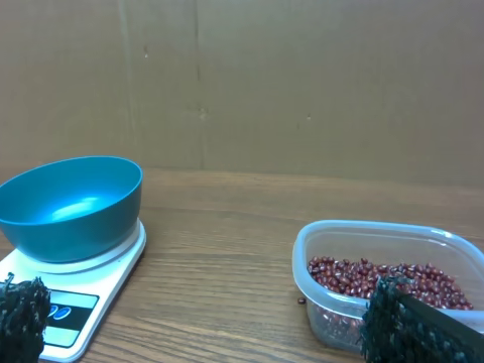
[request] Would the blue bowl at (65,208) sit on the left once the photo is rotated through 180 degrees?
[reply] No.
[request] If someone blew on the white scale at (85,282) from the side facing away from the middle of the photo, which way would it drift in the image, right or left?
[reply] Right.
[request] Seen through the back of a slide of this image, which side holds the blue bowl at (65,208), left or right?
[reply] Right.
